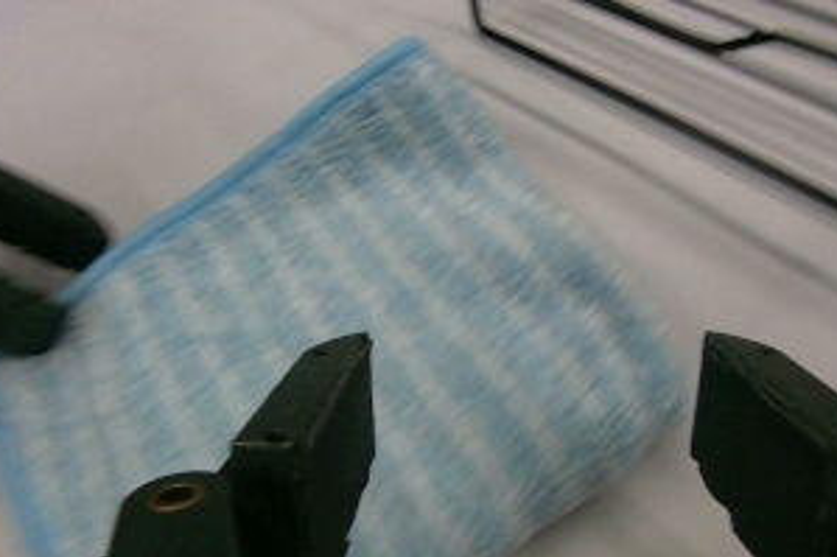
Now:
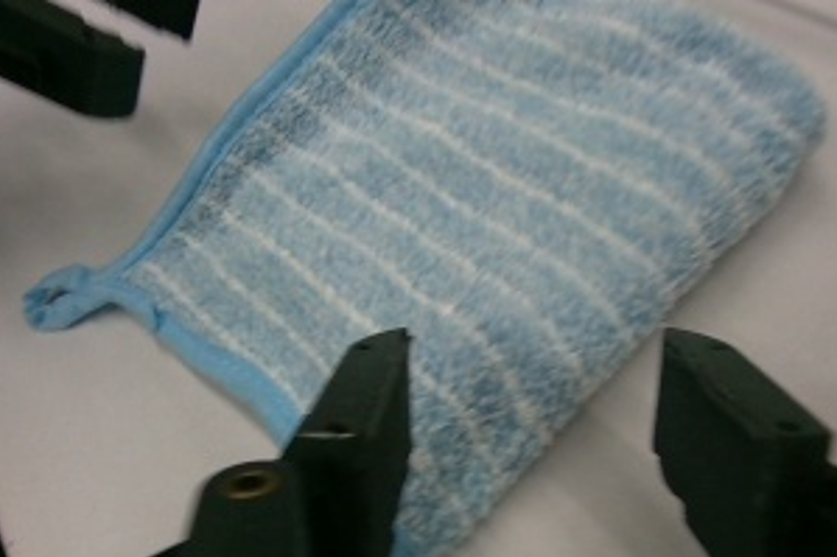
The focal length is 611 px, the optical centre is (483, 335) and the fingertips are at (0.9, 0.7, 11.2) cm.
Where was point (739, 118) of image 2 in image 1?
[600, 381]
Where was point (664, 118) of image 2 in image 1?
[523, 366]
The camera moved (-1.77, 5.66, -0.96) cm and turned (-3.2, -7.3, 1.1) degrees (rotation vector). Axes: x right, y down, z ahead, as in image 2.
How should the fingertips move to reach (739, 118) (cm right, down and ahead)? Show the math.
Match in image 1: (600, 381)
Lens distortion: small
Corrected for the turn = (600, 381) rotated by (3.2, 7.3, -1.1) degrees = (683, 345)
Shift in y = 345 - 118 = 227 px
Pixels from centre = 345 - 335 = 10 px
Depth = (focal length * move down - pixels from centre * move ahead) / shift = (611 * 5.66 - 10 * (-0.96)) / 227 = (3458.26 - (-9.6)) / 227 = 3467.86 / 227 = 15.3 cm
Right of the camera = (x - centre x) * depth / focal length = (739 - 483) * 15.3 / 611 = 6.4 cm
Down from the camera = (y - centre y) * depth / focal length = (118 - 335) * 15.3 / 611 = -5.4 cm
Offset = (right, down, depth) - fingertips = (6.4, -5.4, 15.3) - (0.9, 0.7, 11.2) = (5.5, -6.1, 4.1) cm
If I closed now, would that point be between the fingertips? no
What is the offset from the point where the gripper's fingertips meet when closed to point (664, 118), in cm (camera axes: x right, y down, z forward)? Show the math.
Match in image 1: (523, 366)
Lens distortion: small
Corrected for the turn = (523, 366) rotated by (3.2, 7.3, -1.1) degrees = (602, 330)
Shift in y = 330 - 118 = 212 px
Pixels from centre = 330 - 335 = -5 px
Depth = (focal length * move down - pixels from centre * move ahead) / shift = (611 * 5.66 - (-5) * (-0.96)) / 212 = (3458.26 - 4.8) / 212 = 3453.46 / 212 = 16.3 cm
Right of the camera = (x - centre x) * depth / focal length = (664 - 483) * 16.3 / 611 = 4.8 cm
Down from the camera = (y - centre y) * depth / focal length = (118 - 335) * 16.3 / 611 = -5.8 cm
Offset = (right, down, depth) - fingertips = (4.8, -5.8, 16.3) - (0.9, 0.7, 11.2) = (3.9, -6.5, 5.1) cm
If I closed now, would that point be between the fingertips? no
